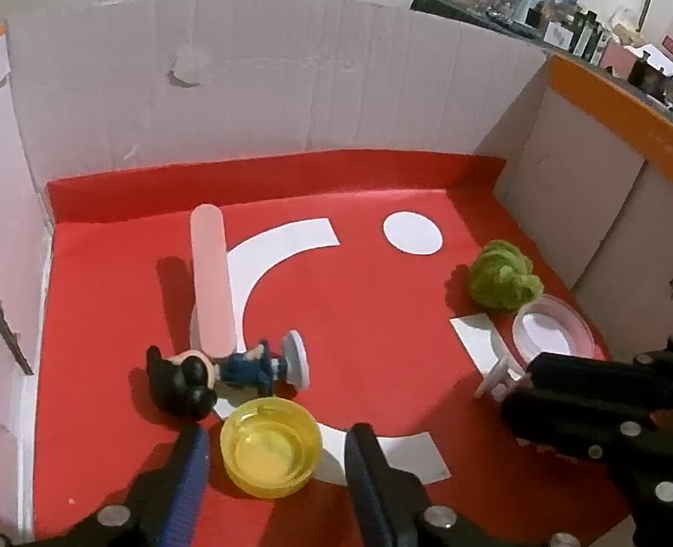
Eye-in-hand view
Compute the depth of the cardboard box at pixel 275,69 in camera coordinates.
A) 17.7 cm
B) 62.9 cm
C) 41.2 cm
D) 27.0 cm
A)
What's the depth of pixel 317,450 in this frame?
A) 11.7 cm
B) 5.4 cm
A)
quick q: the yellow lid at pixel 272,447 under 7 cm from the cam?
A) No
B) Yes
A)
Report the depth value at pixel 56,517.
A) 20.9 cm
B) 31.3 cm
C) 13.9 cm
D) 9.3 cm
D)
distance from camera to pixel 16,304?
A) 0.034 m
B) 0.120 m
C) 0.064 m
B)
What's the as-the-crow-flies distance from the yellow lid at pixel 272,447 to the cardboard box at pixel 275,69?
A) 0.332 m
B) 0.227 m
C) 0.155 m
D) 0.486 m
C)
